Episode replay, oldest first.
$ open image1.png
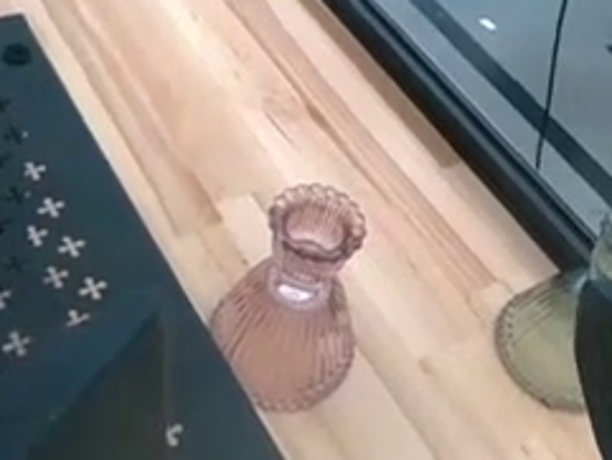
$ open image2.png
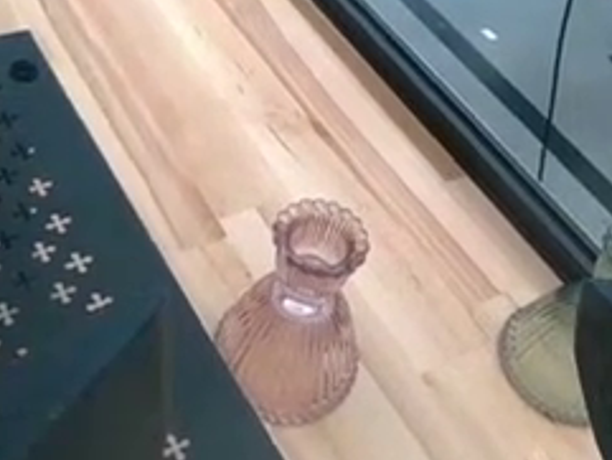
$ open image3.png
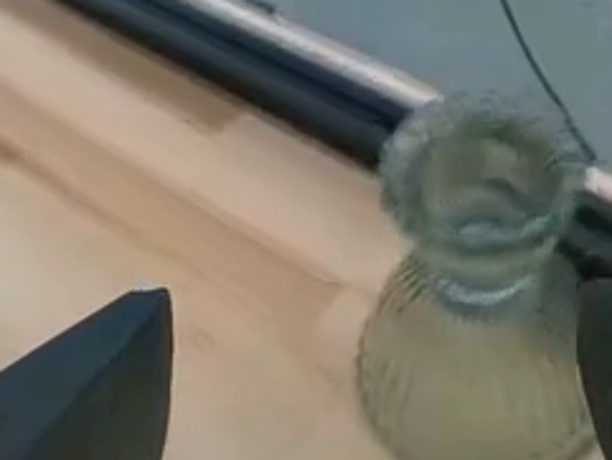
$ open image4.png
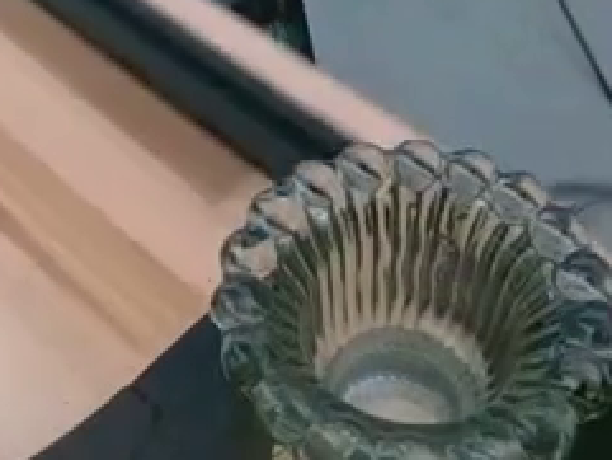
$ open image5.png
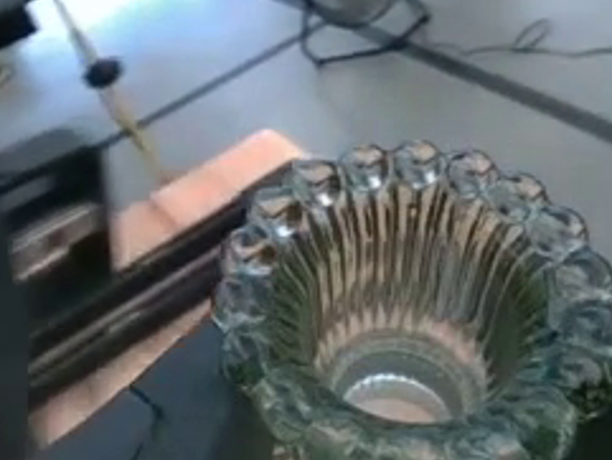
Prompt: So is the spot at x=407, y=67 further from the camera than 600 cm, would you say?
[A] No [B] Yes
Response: [A] No

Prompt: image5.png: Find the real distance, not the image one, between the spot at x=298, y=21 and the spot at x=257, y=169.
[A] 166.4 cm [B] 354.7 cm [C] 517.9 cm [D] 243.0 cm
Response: [D] 243.0 cm

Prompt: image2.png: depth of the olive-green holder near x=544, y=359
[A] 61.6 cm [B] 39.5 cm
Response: [B] 39.5 cm

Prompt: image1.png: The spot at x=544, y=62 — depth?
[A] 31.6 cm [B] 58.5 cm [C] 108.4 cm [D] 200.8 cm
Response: [D] 200.8 cm

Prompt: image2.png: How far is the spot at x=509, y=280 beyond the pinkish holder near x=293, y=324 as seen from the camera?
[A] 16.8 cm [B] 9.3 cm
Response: [B] 9.3 cm

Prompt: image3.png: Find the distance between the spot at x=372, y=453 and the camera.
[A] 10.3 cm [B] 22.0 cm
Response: [B] 22.0 cm

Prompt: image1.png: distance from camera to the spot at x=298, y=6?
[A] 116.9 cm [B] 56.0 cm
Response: [B] 56.0 cm

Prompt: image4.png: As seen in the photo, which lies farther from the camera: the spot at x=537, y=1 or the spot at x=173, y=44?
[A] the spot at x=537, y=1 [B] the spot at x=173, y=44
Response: [A] the spot at x=537, y=1

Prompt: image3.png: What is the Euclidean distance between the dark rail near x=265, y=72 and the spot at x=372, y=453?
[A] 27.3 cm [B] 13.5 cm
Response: [B] 13.5 cm

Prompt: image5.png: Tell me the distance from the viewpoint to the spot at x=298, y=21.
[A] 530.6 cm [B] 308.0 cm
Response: [B] 308.0 cm

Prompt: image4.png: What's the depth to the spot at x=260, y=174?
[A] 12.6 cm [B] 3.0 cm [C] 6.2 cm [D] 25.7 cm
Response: [D] 25.7 cm

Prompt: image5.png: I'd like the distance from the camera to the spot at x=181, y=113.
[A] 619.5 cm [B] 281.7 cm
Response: [B] 281.7 cm

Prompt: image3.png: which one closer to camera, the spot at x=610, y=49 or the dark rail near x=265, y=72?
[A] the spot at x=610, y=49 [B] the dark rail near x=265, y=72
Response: [B] the dark rail near x=265, y=72

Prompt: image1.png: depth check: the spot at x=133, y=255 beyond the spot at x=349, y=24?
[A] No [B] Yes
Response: [A] No

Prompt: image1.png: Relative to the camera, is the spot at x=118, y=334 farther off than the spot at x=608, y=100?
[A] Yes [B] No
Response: [B] No

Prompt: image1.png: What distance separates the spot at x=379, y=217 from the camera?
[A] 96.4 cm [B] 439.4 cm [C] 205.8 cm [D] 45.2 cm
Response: [D] 45.2 cm

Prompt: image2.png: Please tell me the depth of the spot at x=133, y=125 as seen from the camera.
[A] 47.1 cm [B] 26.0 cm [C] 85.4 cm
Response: [A] 47.1 cm

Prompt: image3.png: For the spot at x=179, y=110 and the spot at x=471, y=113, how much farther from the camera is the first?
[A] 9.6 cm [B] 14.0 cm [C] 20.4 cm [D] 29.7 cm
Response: [B] 14.0 cm

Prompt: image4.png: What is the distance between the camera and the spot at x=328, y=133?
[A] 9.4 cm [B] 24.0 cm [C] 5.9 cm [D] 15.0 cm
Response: [B] 24.0 cm

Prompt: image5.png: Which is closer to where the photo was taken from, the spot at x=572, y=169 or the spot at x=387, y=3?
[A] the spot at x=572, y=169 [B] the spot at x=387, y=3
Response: [A] the spot at x=572, y=169

